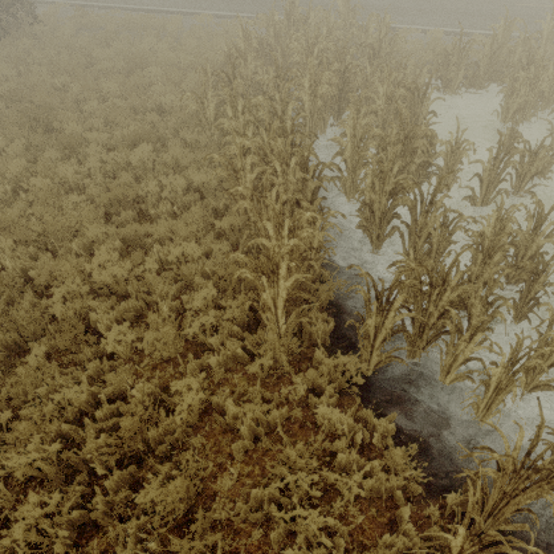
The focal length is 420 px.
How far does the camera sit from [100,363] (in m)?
6.15

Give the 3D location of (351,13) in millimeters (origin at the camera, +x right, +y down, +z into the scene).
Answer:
(2541, -8444, 14432)

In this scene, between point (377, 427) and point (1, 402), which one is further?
point (1, 402)

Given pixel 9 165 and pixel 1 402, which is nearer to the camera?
pixel 1 402

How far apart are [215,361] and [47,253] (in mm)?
3941

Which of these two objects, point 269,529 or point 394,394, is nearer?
point 269,529

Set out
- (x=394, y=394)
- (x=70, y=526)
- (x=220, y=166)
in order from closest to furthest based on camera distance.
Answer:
(x=70, y=526)
(x=394, y=394)
(x=220, y=166)

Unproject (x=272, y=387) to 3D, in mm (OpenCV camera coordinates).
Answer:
(-38, 1517, 5672)

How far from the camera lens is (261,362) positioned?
5533 mm

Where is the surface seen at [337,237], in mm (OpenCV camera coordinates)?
(1190, -712, 8092)

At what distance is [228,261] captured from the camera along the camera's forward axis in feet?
24.0

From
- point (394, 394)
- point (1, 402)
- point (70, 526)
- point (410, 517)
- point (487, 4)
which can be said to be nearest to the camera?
point (410, 517)

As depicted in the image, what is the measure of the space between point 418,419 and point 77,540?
408 centimetres

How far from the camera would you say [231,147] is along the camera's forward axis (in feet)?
27.1

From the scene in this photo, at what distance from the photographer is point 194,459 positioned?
499cm

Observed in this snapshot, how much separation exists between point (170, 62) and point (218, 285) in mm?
10219

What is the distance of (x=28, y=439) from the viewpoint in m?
5.23

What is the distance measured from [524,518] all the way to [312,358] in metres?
3.20

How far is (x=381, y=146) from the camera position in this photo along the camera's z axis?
27.8ft

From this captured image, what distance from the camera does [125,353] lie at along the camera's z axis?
6.28 m

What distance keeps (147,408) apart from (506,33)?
14034 millimetres

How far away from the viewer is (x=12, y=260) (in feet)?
25.2

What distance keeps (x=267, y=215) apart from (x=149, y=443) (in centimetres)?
368
